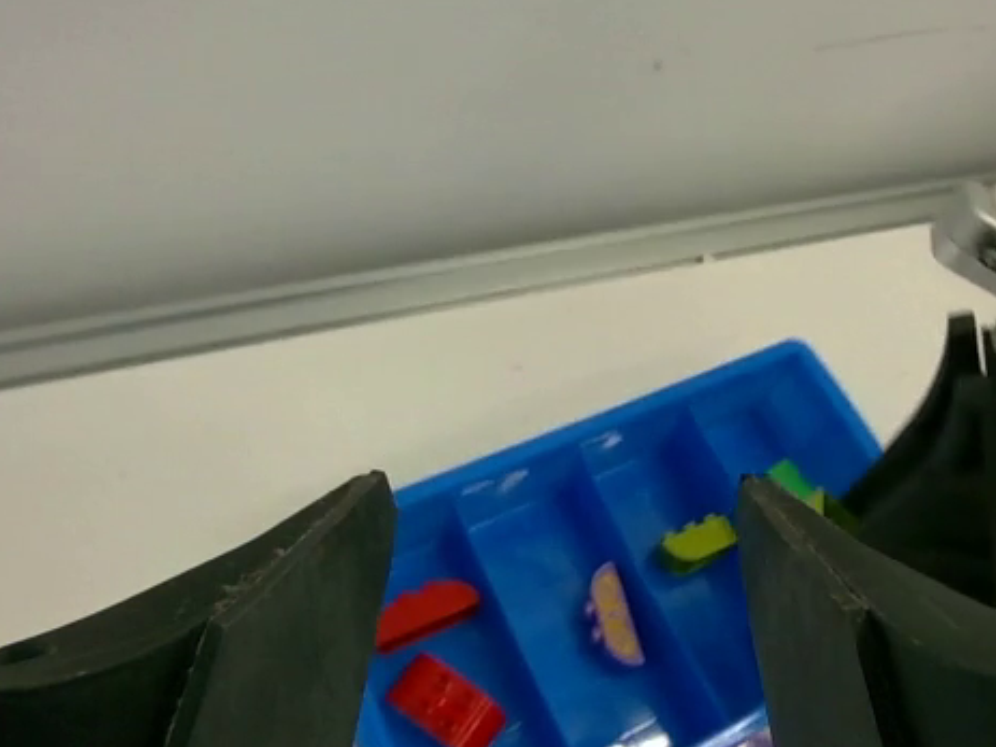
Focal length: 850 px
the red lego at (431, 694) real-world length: 6 centimeters
